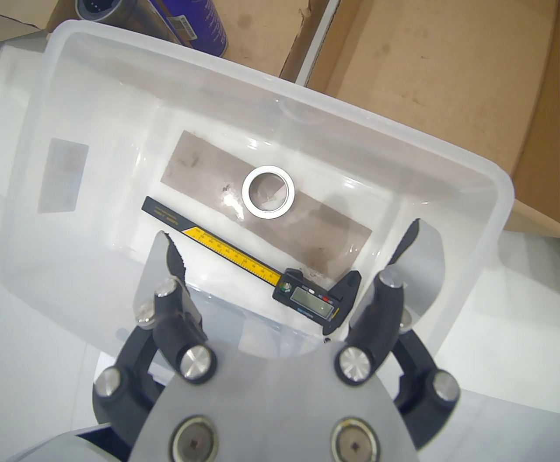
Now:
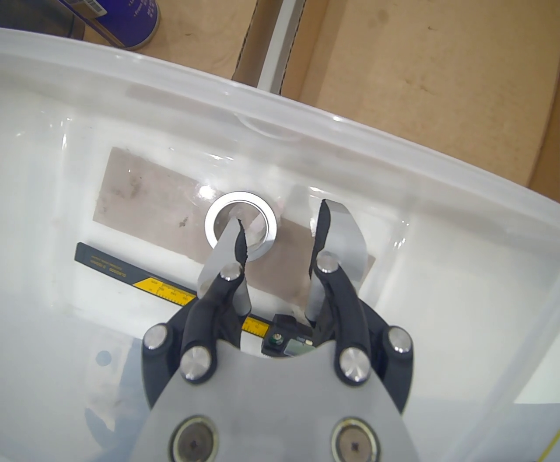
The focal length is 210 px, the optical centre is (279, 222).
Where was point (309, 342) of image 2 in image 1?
[312, 291]
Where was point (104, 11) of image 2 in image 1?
[195, 36]
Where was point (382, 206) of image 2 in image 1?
[378, 188]
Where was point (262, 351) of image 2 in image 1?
[273, 296]
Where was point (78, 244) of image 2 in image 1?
[147, 197]
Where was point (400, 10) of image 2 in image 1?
[399, 44]
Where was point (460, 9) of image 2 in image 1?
[449, 43]
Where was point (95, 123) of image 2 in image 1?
[174, 112]
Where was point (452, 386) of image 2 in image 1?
[442, 366]
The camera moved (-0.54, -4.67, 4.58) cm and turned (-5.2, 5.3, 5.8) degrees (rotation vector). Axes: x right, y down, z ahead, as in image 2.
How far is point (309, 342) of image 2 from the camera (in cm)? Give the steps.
Match in image 1: (312, 291)
Lens distortion: small
With the camera's turn undone = (312, 291) rotated by (5.2, -5.3, -5.8) degrees = (297, 267)
Parallax in y = 267 − 342 = -75 px
Pixels from centre = 267 − 222 = 45 px
Depth = (focal length × move down − pixels from centre × move ahead) / parallax = (210 × (-4.67) − 45 × 4.58) / (-75) = (-980.7 − 206.1) / (-75) = -1186.8 / (-75) = 15.8 cm
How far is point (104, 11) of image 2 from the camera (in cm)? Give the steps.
Match in image 1: (195, 36)
Lens distortion: too large to triangulate
Estimated depth ≈ 9.9 cm
